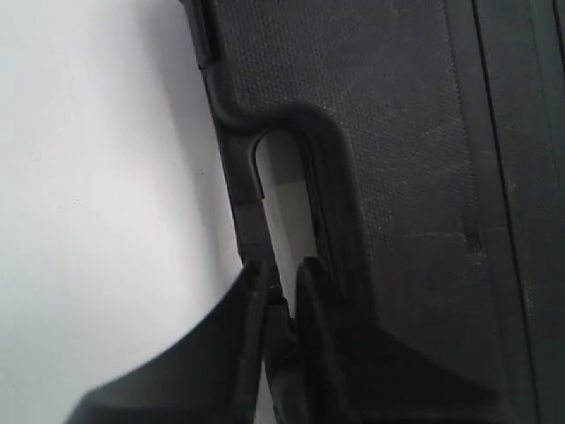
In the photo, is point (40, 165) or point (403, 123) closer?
point (403, 123)

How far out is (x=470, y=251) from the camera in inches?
7.65

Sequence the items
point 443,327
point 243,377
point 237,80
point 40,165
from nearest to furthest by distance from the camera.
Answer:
point 243,377, point 237,80, point 443,327, point 40,165

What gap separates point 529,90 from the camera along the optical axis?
19.7 cm

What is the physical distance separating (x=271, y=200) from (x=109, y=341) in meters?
0.11

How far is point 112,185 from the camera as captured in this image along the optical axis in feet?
0.72

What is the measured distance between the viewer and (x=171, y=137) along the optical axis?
22.3 centimetres

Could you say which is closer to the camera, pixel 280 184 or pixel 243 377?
pixel 243 377

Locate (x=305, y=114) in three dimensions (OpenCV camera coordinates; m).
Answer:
(0.010, -0.032, 0.178)

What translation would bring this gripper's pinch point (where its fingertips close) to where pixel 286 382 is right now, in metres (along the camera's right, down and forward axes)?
(0.001, 0.051, 0.070)

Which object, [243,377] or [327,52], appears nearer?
[243,377]

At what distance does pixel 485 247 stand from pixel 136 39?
19.3 centimetres

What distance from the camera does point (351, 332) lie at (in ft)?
0.26

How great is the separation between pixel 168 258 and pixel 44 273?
2.33 inches

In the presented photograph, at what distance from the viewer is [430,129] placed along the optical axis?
18.9 centimetres

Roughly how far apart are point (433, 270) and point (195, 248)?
0.388 ft

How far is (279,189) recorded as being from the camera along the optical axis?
0.23 meters

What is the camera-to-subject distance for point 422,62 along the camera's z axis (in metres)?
0.19

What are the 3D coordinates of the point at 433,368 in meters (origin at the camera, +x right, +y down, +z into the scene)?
(0.023, 0.027, 0.067)

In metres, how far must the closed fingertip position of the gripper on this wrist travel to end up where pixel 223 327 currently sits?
0.04

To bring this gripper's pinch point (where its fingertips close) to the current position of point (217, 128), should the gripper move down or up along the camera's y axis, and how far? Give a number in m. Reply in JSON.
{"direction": "up", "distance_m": 0.058}

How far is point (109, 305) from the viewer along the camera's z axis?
224mm

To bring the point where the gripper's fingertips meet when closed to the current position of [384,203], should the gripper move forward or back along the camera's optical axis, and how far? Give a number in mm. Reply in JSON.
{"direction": "forward", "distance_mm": 67}

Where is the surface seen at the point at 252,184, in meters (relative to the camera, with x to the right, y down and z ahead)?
(-0.012, -0.004, 0.191)

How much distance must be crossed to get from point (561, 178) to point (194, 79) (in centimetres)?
18.2

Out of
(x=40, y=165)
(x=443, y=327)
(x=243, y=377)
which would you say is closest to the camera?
(x=243, y=377)

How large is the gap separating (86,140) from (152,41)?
0.194 ft
